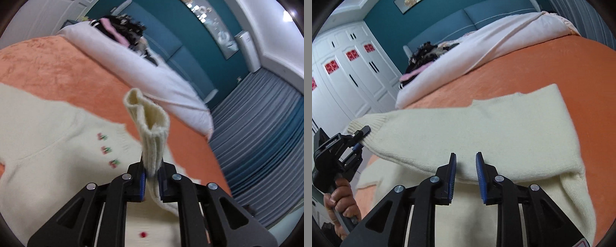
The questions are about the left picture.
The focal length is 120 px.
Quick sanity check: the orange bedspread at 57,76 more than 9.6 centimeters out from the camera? yes
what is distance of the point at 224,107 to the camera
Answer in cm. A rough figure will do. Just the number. 184
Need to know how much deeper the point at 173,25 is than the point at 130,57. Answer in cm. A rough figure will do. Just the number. 56
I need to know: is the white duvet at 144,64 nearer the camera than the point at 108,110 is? no
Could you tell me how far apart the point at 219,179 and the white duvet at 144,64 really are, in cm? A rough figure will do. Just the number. 101
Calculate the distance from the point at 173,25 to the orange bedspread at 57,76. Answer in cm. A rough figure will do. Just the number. 152
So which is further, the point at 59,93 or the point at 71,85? point at 71,85
